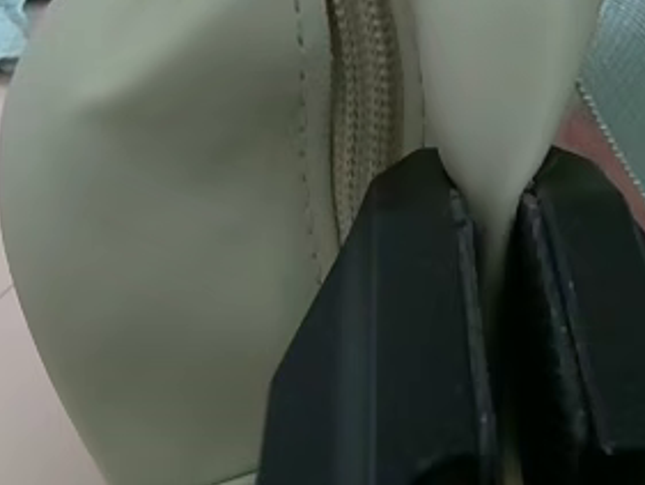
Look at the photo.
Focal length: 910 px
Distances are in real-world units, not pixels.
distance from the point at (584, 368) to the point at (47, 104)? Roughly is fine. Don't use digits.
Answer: Seven centimetres
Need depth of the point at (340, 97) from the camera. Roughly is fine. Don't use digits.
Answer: Ten centimetres
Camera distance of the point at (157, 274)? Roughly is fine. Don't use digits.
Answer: Eleven centimetres
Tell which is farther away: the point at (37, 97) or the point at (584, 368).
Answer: The point at (37, 97)
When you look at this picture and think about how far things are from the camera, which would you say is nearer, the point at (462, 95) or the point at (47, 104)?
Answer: The point at (462, 95)
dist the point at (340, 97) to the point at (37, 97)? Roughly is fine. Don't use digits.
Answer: Four centimetres
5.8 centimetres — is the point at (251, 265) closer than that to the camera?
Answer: Nope
